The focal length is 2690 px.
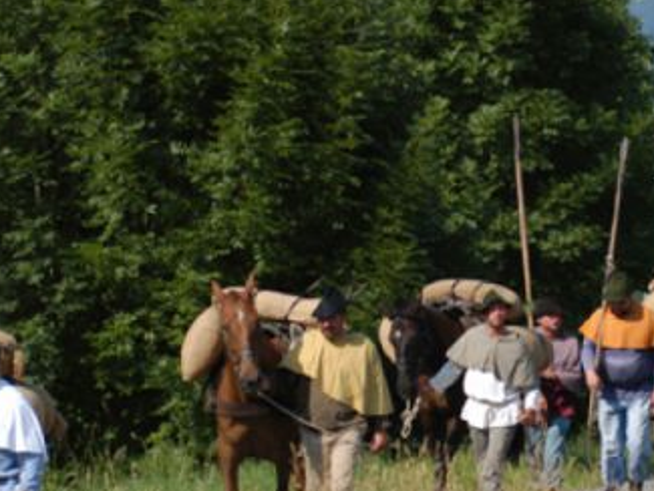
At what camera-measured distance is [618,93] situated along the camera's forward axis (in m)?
49.8

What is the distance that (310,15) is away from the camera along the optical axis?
3688cm

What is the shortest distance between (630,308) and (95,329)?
15.3 m

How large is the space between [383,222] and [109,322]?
4120 millimetres

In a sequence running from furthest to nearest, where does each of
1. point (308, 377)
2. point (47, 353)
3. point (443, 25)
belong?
1. point (443, 25)
2. point (47, 353)
3. point (308, 377)

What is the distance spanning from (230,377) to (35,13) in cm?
1823

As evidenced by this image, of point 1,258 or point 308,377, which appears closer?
point 308,377

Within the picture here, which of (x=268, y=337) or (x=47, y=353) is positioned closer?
(x=268, y=337)

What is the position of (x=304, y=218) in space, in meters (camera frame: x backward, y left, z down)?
(-36.18, 0.30, -0.36)

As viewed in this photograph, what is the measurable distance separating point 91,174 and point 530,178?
544 inches

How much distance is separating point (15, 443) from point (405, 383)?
7.02m

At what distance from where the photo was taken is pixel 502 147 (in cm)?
4660

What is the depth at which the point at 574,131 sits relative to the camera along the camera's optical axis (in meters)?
47.7

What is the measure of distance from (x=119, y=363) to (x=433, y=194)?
17.9 feet

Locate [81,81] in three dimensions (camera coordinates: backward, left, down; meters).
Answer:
(-35.80, 3.24, -2.17)

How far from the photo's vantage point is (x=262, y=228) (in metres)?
34.9

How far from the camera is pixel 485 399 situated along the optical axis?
2042 cm

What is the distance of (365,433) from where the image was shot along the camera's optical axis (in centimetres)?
1863

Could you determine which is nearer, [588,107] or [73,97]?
[73,97]

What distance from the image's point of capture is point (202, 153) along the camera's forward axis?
117 ft

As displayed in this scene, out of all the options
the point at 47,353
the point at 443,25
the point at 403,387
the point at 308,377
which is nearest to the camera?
the point at 308,377

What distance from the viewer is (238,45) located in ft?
118

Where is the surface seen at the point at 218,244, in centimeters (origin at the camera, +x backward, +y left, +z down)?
(-3511, 141, -1)
